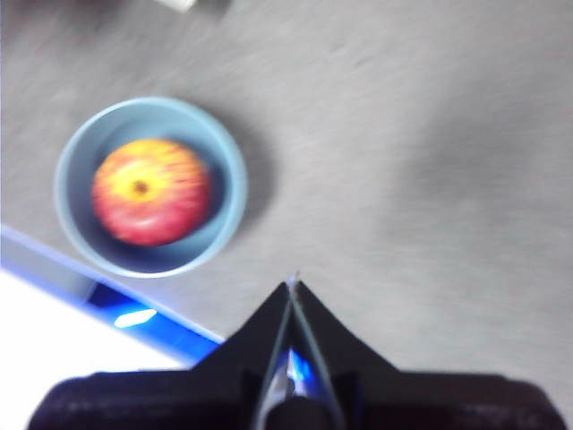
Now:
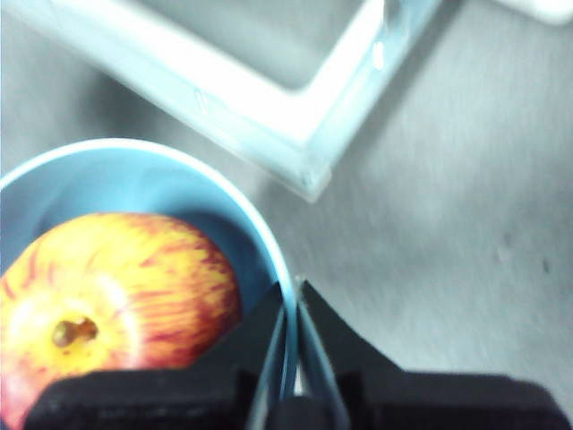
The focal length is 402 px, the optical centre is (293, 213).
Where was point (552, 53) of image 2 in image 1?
out of view
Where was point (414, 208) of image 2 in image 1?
[276, 29]
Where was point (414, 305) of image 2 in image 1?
[281, 98]
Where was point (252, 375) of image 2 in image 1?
on the gripper
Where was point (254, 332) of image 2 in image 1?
on the gripper
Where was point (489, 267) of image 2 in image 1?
[329, 66]
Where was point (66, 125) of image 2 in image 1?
out of view
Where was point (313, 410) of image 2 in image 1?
on the gripper
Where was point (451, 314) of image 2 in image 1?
[306, 101]
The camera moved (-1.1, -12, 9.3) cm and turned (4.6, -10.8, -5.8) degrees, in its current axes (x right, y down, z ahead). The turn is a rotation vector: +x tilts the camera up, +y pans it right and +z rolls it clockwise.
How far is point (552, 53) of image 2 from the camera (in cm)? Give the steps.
In image 1: out of view, so can't triangulate
Depth by eye ≈ 24.8 cm
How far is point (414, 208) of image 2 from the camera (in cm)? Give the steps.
In image 1: (276, 29)
Lens distortion: small
Corrected for the turn = (276, 29) rotated by (-4.6, 10.8, 5.8) degrees = (368, 68)
Shift in y = 68 − 208 = -140 px
Pixels from centre = 68 − 213 = -145 px
Depth = (focal length × move down − pixels from centre × move ahead) ÷ shift = (402 × (-12) − (-145) × 9.3) ÷ (-140) = (-4824 − (-1348.5)) ÷ (-140) = -3475.5 ÷ (-140) = 24.8 cm
